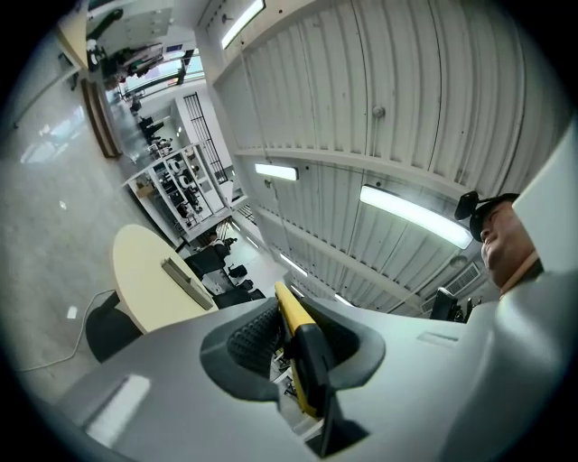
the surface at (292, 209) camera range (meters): 3.32
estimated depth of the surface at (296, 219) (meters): 3.43
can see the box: Yes.
